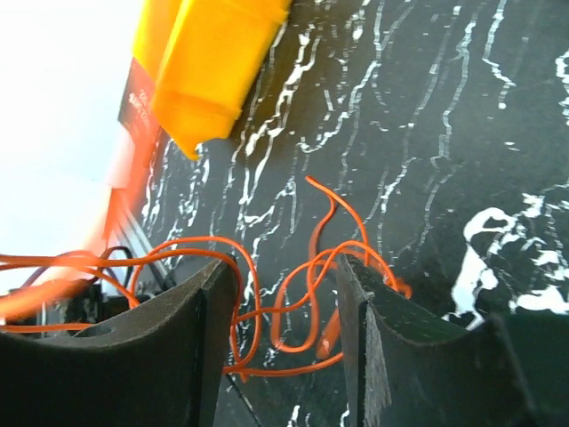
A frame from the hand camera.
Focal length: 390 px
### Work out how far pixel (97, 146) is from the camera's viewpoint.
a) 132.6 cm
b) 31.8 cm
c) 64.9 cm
c

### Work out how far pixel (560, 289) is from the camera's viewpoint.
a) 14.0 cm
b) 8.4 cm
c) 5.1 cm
a

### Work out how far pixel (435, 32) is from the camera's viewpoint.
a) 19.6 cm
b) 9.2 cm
a

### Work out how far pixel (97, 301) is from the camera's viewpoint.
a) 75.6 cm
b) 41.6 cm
b

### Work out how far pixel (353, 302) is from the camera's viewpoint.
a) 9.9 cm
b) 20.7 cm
a

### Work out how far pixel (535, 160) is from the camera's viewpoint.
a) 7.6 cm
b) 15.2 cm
b

